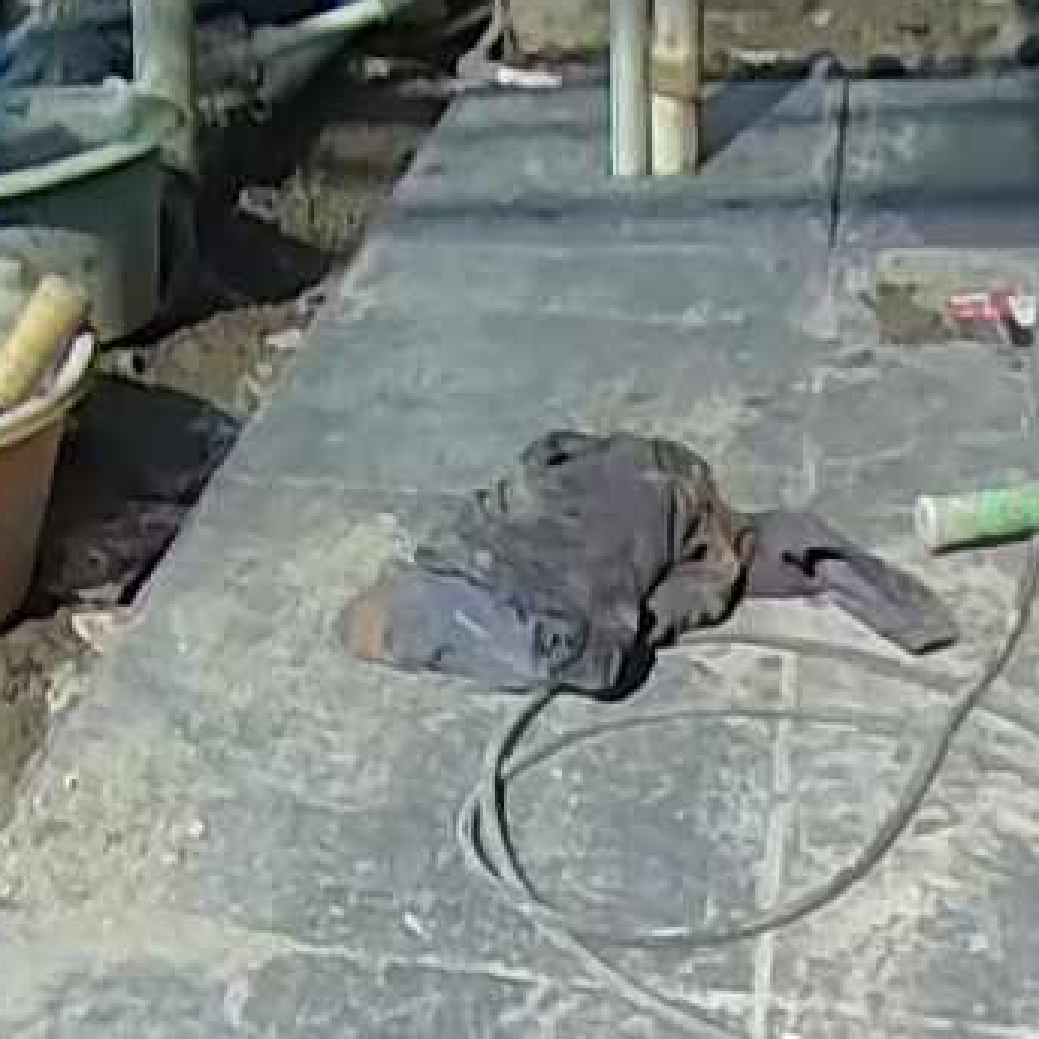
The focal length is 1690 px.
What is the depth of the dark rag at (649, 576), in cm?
98.8
